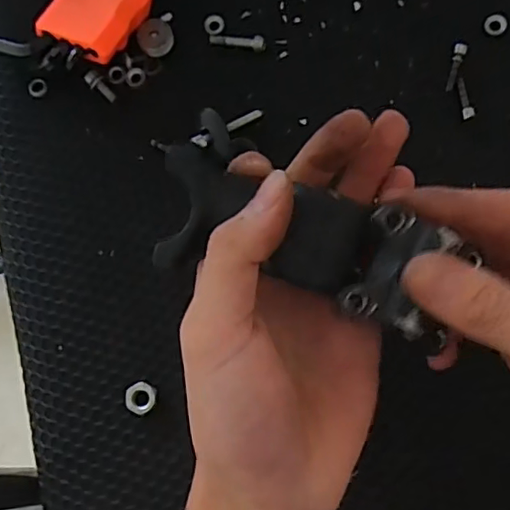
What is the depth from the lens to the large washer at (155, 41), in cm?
33.5
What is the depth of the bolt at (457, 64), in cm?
31.5
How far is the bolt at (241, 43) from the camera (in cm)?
33.3
